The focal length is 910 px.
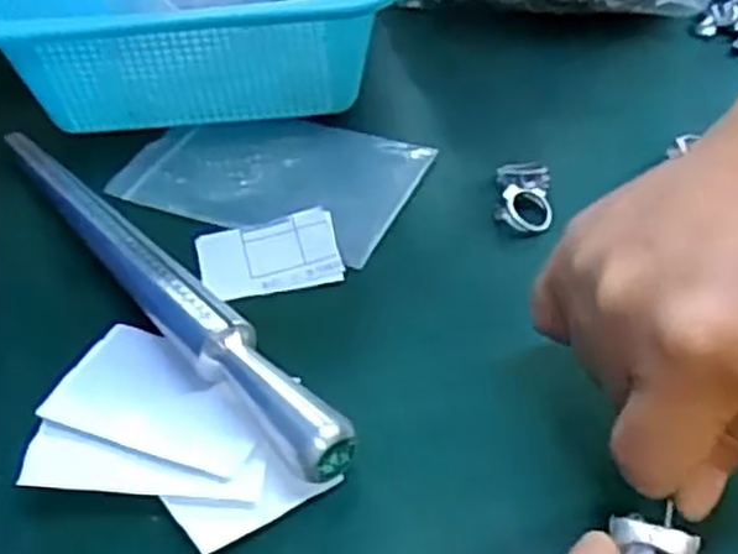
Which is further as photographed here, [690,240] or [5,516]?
[5,516]

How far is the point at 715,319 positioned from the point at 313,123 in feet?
0.81

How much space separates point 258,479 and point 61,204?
16.1 cm

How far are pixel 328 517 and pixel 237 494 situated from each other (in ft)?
0.09

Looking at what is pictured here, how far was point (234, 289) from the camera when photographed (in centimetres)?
35.3

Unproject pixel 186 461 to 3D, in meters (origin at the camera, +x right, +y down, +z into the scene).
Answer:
(-0.058, 0.059, 0.289)

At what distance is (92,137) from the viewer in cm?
42.5

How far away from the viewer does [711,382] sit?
221 millimetres

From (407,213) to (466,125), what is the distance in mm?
68

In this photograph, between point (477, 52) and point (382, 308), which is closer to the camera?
point (382, 308)

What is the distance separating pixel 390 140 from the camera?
40.9cm

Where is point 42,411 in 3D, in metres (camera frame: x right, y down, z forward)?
(-0.109, 0.045, 0.304)

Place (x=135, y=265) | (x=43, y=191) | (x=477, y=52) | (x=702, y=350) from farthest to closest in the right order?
(x=477, y=52) > (x=43, y=191) > (x=135, y=265) > (x=702, y=350)

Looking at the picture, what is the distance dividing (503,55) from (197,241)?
0.20 meters

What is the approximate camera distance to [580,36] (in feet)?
1.53

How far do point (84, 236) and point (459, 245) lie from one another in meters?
0.15

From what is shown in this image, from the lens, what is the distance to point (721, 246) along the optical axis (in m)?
0.23

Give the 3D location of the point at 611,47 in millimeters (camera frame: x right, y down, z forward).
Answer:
(122, -116, 460)

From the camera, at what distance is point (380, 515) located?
276 millimetres

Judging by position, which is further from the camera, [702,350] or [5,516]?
[5,516]

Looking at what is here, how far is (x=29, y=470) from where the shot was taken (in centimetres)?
28.3

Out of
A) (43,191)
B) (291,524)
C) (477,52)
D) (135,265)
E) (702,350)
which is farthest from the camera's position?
(477,52)

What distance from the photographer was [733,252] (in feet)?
0.74
